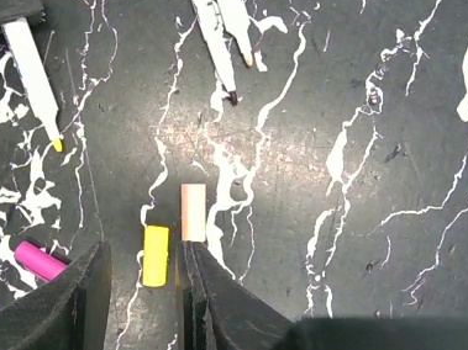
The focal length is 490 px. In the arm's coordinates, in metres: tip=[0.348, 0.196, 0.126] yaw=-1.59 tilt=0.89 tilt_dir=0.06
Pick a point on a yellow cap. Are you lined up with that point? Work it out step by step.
Yellow cap: at (156, 234)
Going straight down, the gripper lands at: (166, 229)
Error right in the picture ≈ -0.005 m
Error up in the picture ≈ -0.003 m
Picture right, in the arm's axes = (cos(yaw), sin(yaw)) = (cos(-1.59), sin(-1.59)) = (-0.019, -1.000)
Picture up, in the arm's axes = (-sin(yaw), cos(yaw)) = (1.000, -0.019)
Move = error right × picture right + error up × picture up = -0.005 × (-0.019, -1.000) + (-0.003) × (1.000, -0.019) = (-0.003, 0.005) m
Target = tip + move = (0.348, 0.196) + (-0.003, 0.005) = (0.345, 0.201) m
Distance to move = √((-0.003)² + 0.005²) = 0.006 m
Lined up (within 0.02 m)? 0.006 < 0.02, so yes
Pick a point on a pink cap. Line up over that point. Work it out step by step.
Pink cap: at (32, 258)
Going straight down, the gripper lands at: (166, 229)
Error right in the picture ≈ -0.070 m
Error up in the picture ≈ -0.016 m
Picture right, in the arm's axes = (cos(yaw), sin(yaw)) = (cos(-1.59), sin(-1.59)) = (-0.019, -1.000)
Picture up, in the arm's axes = (-sin(yaw), cos(yaw)) = (1.000, -0.019)
Move = error right × picture right + error up × picture up = -0.070 × (-0.019, -1.000) + (-0.016) × (1.000, -0.019) = (-0.015, 0.070) m
Target = tip + move = (0.348, 0.196) + (-0.015, 0.070) = (0.333, 0.266) m
Distance to move = √((-0.015)² + 0.070²) = 0.072 m
Lined up already (within 0.02 m)? 0.072 ≥ 0.02, so no
